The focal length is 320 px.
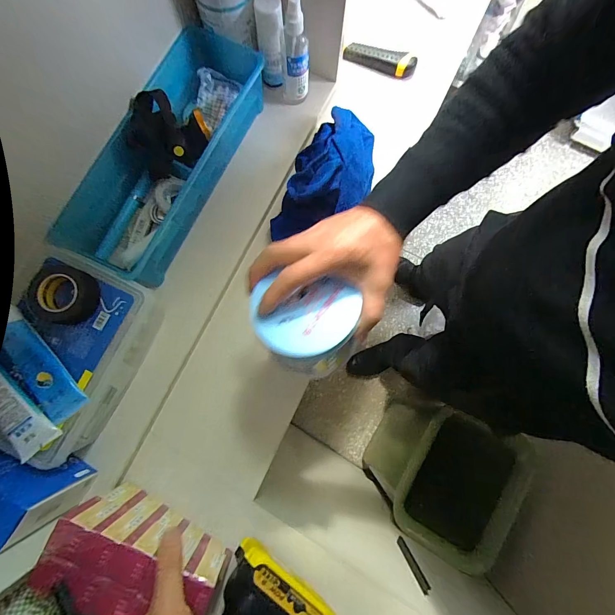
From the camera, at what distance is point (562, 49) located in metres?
0.251

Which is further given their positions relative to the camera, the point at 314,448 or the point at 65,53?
the point at 314,448

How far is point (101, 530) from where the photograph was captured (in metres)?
0.326

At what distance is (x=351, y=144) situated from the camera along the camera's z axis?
1.475ft

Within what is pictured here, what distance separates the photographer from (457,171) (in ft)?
1.028

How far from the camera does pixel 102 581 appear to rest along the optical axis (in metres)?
0.314

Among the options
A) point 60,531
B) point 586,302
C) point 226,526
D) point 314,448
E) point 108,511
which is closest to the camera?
point 586,302

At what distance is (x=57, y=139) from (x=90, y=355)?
551 mm

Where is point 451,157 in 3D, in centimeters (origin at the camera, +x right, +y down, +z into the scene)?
(13.5, -14.1, 30.4)

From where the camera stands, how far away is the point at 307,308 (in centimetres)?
30.9

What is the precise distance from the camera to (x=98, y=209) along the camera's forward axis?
17.17 inches

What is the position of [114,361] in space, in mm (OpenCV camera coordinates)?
(-238, 67, 401)

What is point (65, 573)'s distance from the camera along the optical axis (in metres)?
0.314

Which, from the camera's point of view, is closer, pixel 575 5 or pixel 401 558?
pixel 575 5

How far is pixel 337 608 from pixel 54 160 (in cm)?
93.2

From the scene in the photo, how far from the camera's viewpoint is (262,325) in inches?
12.04

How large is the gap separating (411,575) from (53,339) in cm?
62.0

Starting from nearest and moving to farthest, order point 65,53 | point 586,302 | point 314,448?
point 586,302 < point 65,53 < point 314,448

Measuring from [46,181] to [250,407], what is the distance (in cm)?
69.1

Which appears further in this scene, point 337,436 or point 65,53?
point 337,436

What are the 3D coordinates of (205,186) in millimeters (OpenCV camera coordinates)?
(-146, -172, 463)

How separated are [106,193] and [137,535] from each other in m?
0.411

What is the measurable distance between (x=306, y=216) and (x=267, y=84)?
0.762 feet
